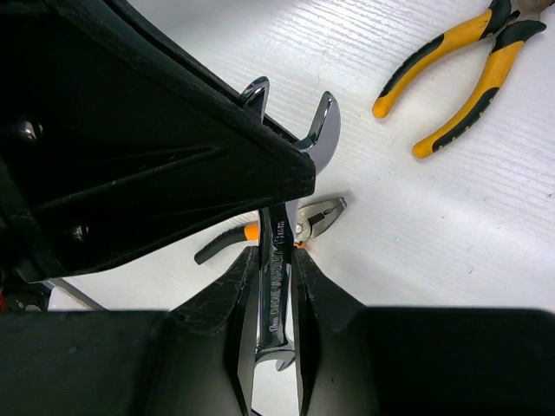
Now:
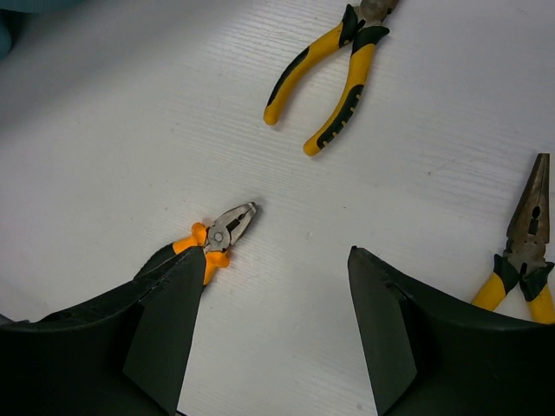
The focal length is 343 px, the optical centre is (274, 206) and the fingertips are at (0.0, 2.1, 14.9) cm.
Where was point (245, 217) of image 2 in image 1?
[332, 212]
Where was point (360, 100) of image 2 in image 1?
[491, 103]
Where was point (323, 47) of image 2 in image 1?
[461, 37]
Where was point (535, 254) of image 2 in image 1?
out of view
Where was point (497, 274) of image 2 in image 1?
out of view
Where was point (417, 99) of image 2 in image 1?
out of view
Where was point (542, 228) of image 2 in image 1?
out of view
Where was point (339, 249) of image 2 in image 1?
[426, 259]
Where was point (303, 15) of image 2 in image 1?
out of view
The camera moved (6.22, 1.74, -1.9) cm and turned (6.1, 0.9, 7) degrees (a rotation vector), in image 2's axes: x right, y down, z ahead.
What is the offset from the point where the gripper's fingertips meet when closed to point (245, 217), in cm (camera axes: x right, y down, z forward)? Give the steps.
Same point in image 1: (332, 212)
Lens distortion: small
Without the rotation = (332, 212) rotated by (-6.1, -0.9, -7) degrees = (329, 242)
Shift in x = 329 − 245 = 84 px
Pixels from centre = 329 − 274 = 55 px
Depth = (focal length × move right − pixels from centre × move ahead) ÷ shift = (343 × 6.22 − 55 × (-1.9)) ÷ 84 = (2133.46 − (-104.5)) ÷ 84 = 2237.96 ÷ 84 = 26.6 cm
Right of the camera = (x − centre x) × depth ÷ focal length = (245 − 274) × 26.6 ÷ 343 = -2.2 cm
Down from the camera = (y − centre y) × depth ÷ focal length = (217 − 206) × 26.6 ÷ 343 = 0.9 cm
Offset = (right, down, depth) − fingertips = (-2.2, 0.9, 26.6) − (0.0, 2.1, 14.9) = (-2.2, -1.2, 11.7) cm
Between the fingers? no
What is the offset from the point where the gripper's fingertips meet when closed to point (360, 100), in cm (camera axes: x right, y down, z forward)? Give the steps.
Same point in image 1: (491, 103)
Lens distortion: small
Without the rotation = (491, 103) rotated by (-6.1, -0.9, -7) degrees = (466, 118)
Shift in x = 466 − 360 = 106 px
Pixels from centre = 466 − 274 = 192 px
Depth = (focal length × move right − pixels from centre × move ahead) ÷ shift = (343 × 6.22 − 192 × (-1.9)) ÷ 106 = (2133.46 − (-364.8)) ÷ 106 = 2498.26 ÷ 106 = 23.6 cm
Right of the camera = (x − centre x) × depth ÷ focal length = (360 − 274) × 23.6 ÷ 343 = 5.9 cm
Down from the camera = (y − centre y) × depth ÷ focal length = (100 − 206) × 23.6 ÷ 343 = -7.3 cm
Offset = (right, down, depth) − fingertips = (5.9, -7.3, 23.6) − (0.0, 2.1, 14.9) = (5.9, -9.4, 8.7) cm
Between the fingers? no
